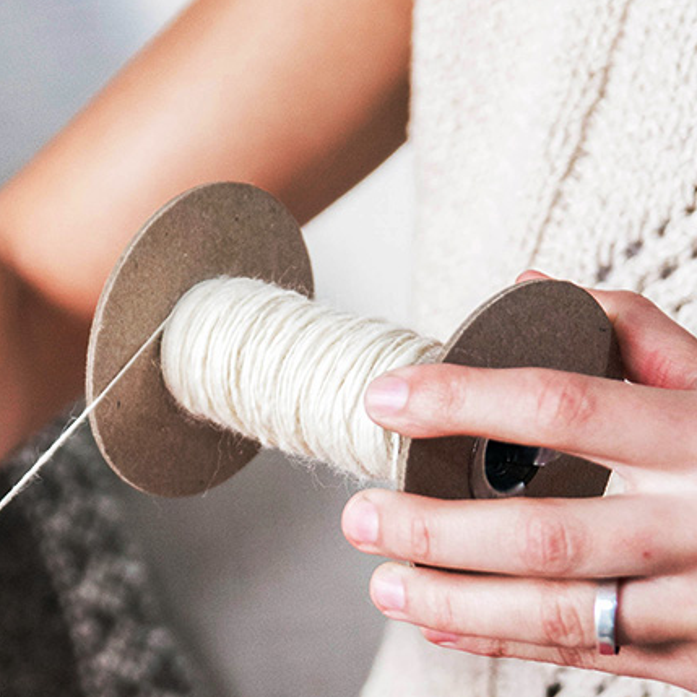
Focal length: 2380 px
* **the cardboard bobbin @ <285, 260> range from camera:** 0.591 m.
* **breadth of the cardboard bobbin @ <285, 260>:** 0.062 m.
